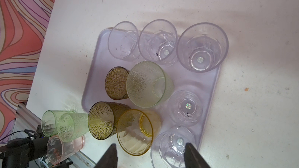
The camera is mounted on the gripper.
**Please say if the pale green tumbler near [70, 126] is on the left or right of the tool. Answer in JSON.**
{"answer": "left"}

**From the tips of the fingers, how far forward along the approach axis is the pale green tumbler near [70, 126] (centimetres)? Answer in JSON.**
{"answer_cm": 18.8}

